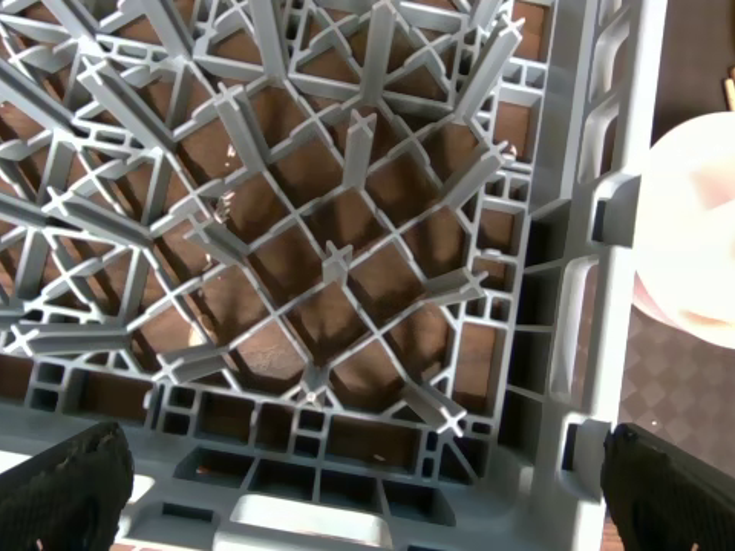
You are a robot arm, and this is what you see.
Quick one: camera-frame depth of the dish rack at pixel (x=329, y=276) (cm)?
25.5
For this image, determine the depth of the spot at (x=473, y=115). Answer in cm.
27.5
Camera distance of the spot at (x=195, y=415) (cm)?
25.1
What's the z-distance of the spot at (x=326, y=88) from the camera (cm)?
27.8
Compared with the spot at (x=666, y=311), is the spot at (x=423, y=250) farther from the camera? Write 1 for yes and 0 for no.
1
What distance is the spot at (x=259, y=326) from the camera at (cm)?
26.8
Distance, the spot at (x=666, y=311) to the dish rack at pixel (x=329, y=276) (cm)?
16.4
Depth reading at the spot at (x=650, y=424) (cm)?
28.1
